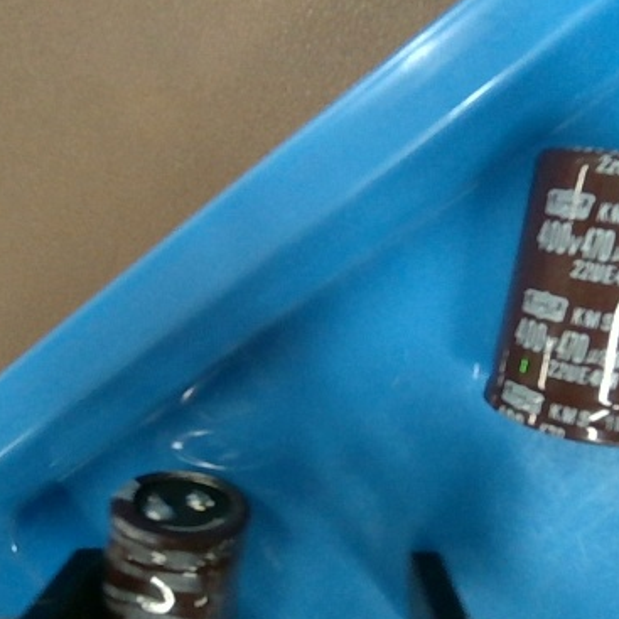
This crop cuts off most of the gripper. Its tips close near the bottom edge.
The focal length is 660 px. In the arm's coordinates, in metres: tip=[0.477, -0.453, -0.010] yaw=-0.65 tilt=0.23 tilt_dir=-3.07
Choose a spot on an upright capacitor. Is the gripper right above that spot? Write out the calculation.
Upright capacitor: at (171, 616)
Spot straight below the gripper: (256, 598)
Error right in the picture ≈ -0.009 m
Error up in the picture ≈ 0.017 m, ignoring height (the point only appears below the landing spot because of the viewpoint)
Picture right, in the arm's axes = (cos(yaw), sin(yaw)) = (cos(-0.65), sin(-0.65)) = (0.796, -0.605)
Picture up, in the arm's axes = (-sin(yaw), cos(yaw)) = (0.605, 0.796)
Move = error right × picture right + error up × picture up = -0.009 × (0.796, -0.605) + 0.017 × (0.605, 0.796) = (0.003, 0.019) m
Target = tip + move = (0.477, -0.453) + (0.003, 0.019) = (0.480, -0.434) m
Distance to move = √(0.003² + 0.019²) = 0.019 m
Lined up (within 0.02 m)? 0.019 < 0.02, so yes
